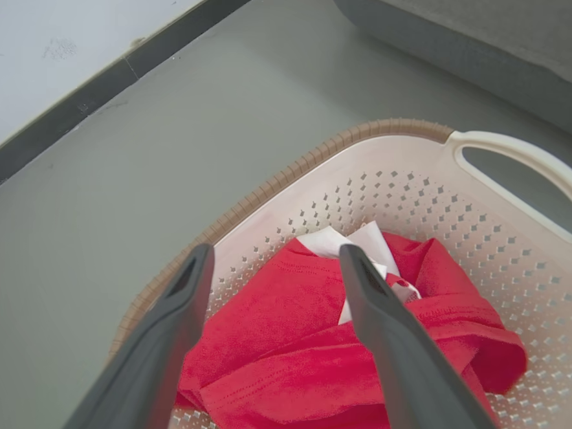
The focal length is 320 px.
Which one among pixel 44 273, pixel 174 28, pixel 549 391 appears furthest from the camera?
pixel 174 28

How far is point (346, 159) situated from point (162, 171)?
0.319m

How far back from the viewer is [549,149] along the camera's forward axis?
38.6 centimetres

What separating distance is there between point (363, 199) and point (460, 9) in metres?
0.219

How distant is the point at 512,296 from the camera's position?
246 millimetres

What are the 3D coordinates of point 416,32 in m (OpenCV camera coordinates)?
(0.158, -0.221, 0.388)

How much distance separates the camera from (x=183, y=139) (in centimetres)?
49.2

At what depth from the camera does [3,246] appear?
1.481 feet

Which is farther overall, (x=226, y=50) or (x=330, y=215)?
(x=226, y=50)

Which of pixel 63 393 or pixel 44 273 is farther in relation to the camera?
pixel 44 273

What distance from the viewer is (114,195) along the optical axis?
46.1cm

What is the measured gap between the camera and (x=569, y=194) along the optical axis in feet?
0.593

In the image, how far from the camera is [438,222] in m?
0.280

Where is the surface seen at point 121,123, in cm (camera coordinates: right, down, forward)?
(-27.9, -15.5, 53.3)

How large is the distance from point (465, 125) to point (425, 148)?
23.3cm

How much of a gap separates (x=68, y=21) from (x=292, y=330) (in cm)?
55.0

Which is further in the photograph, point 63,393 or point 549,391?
point 63,393

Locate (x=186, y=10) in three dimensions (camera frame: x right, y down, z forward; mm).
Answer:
(-178, -366, 571)

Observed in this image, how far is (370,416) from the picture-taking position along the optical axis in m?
0.206

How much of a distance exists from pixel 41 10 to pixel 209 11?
0.909 feet

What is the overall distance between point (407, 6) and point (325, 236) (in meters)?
0.292

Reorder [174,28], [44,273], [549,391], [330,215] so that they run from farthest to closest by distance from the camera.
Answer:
[174,28] > [44,273] > [330,215] > [549,391]

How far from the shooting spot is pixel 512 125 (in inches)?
16.07
